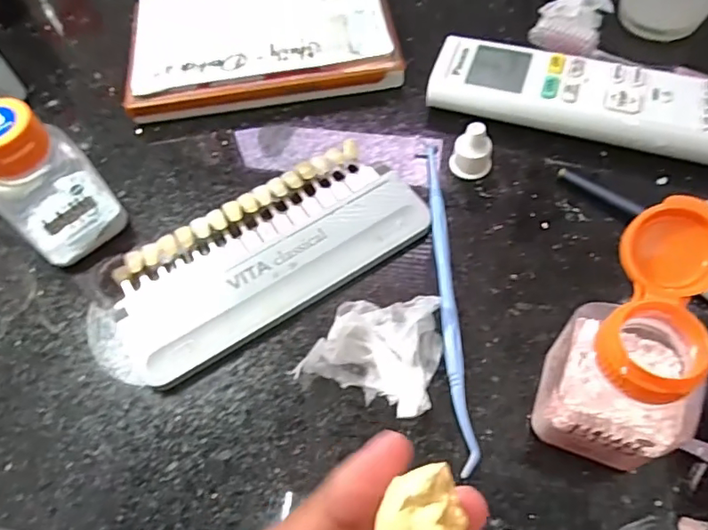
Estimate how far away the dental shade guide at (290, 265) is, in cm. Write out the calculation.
Edges: (122, 339), (397, 174)
Real span ≈ 15.1 cm
Apparent span = sqrt((397 - 122)^2 + (339 - 174)^2) = 321 px
Focal length ≈ 540 px
Depth = focal length * real span / apparent span = 540 * 15.1 / 321 = 25.4 cm
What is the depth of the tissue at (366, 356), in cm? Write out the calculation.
Edges: (293, 369), (438, 368)
Real span ≈ 6.0 cm
Apparent span = sqrt((438 - 293)^2 + (369 - 368)^2) = 145 px
Depth = focal length * real span / apparent span = 540 * 6.0 / 145 = 22.3 cm
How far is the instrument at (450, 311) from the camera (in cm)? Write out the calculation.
Edges: (427, 147), (470, 473)
Real span ≈ 14.7 cm
Apparent span = sqrt((470 - 427)^2 + (473 - 147)^2) = 329 px
Depth = focal length * real span / apparent span = 540 * 14.7 / 329 = 24.1 cm
